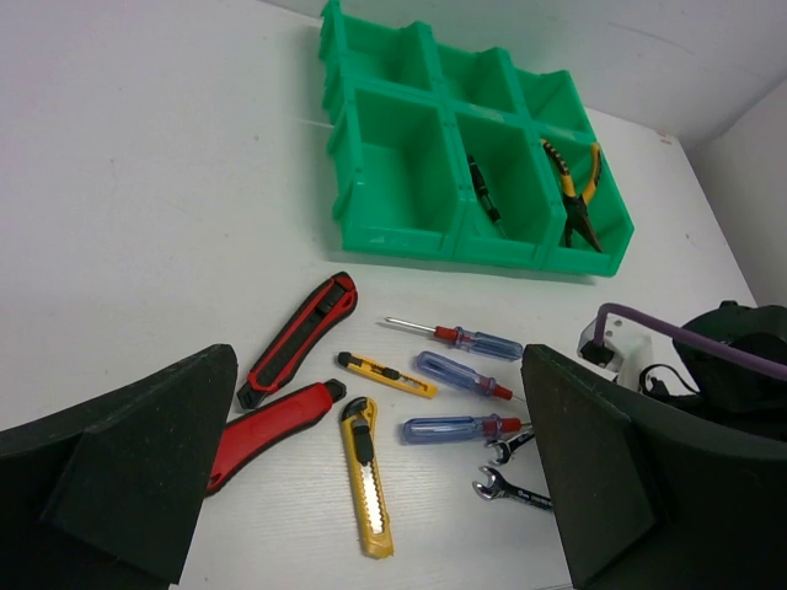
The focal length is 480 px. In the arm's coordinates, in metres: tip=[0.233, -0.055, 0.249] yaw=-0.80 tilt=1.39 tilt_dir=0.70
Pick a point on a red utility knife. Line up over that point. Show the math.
Red utility knife: pixel (332, 301)
Where the gripper would land: (258, 474)
Gap right in the picture ~ 0.045 m
Gap up in the picture ~ 0.153 m
Picture right, in the arm's axes = (cos(yaw), sin(yaw)) = (cos(-0.80), sin(-0.80)) = (0.697, -0.717)
Picture up, in the arm's axes = (-sin(yaw), cos(yaw)) = (0.717, 0.697)
Move = gap right * picture right + gap up * picture up = 0.045 * (0.697, -0.717) + 0.153 * (0.717, 0.697) = (0.141, 0.074) m
New position = tip + move = (0.233, -0.055) + (0.141, 0.074) = (0.374, 0.019) m
Length of the move = sqrt(0.141**2 + 0.074**2) = 0.159 m
Lined up before moving (within 0.02 m)? 0.159 >= 0.02, so no
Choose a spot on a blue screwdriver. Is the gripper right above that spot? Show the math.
Blue screwdriver: pixel (480, 343)
Where the gripper would land: (258, 474)
Gap right in the picture ~ 0.204 m
Gap up in the picture ~ 0.139 m
Picture right, in the arm's axes = (cos(yaw), sin(yaw)) = (cos(-0.80), sin(-0.80)) = (0.697, -0.717)
Picture up, in the arm's axes = (-sin(yaw), cos(yaw)) = (0.717, 0.697)
Move = gap right * picture right + gap up * picture up = 0.204 * (0.697, -0.717) + 0.139 * (0.717, 0.697) = (0.242, -0.049) m
New position = tip + move = (0.233, -0.055) + (0.242, -0.049) = (0.475, -0.104) m
Length of the move = sqrt(0.242**2 + (-0.049)**2) = 0.247 m
Lined up (within 0.02 m)? 0.247 >= 0.02, so no
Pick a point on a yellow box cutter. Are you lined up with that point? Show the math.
Yellow box cutter: pixel (359, 414)
Where the gripper would land: (258, 474)
Gap right in the picture ~ 0.078 m
Gap up in the picture ~ 0.053 m
Picture right, in the arm's axes = (cos(yaw), sin(yaw)) = (cos(-0.80), sin(-0.80)) = (0.697, -0.717)
Picture up, in the arm's axes = (-sin(yaw), cos(yaw)) = (0.717, 0.697)
Move = gap right * picture right + gap up * picture up = 0.078 * (0.697, -0.717) + 0.053 * (0.717, 0.697) = (0.092, -0.019) m
New position = tip + move = (0.233, -0.055) + (0.092, -0.019) = (0.325, -0.074) m
Length of the move = sqrt(0.092**2 + (-0.019)**2) = 0.094 m
Lined up (within 0.02 m)? 0.094 >= 0.02, so no
